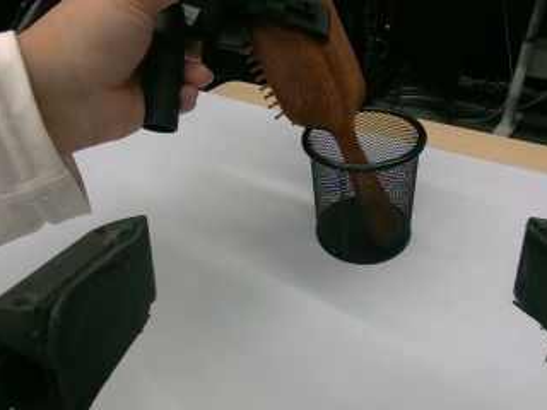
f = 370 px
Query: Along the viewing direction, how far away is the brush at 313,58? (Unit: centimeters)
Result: approx. 25.2 cm
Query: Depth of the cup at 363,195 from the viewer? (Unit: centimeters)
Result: approx. 25.6 cm
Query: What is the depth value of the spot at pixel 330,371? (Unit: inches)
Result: approx. 9.2 in
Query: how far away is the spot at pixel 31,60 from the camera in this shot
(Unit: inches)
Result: approx. 7.5 in
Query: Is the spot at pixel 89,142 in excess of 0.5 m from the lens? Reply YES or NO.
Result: NO
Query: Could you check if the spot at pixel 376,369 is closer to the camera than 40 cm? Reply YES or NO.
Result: YES
